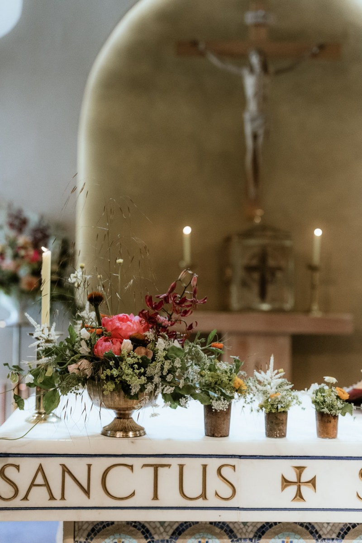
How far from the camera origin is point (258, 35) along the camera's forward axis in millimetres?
4758

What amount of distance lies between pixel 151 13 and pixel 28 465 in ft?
14.0

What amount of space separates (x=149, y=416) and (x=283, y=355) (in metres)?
2.67

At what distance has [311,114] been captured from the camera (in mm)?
4973

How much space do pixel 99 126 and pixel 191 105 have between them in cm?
80

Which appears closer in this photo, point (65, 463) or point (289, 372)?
point (65, 463)

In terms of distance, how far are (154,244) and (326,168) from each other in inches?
63.2

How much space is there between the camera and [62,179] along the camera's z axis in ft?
15.3

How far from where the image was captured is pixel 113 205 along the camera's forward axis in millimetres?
3520

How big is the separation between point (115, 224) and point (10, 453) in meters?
1.69

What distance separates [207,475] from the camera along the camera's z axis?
61.9 inches

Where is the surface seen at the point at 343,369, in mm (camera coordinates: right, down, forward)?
(1342, 806, 4816)

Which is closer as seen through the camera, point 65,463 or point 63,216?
point 65,463

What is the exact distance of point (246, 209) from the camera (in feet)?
15.9

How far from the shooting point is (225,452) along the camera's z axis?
5.17ft

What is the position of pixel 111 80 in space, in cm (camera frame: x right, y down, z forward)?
(-58, -159, 485)

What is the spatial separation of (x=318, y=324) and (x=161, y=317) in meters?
2.96

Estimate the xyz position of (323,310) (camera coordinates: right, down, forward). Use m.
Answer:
(1.19, 0.32, 4.86)

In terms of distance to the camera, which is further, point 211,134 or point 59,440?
point 211,134

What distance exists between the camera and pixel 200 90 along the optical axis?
16.2ft

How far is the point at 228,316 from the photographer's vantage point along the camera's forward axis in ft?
14.1
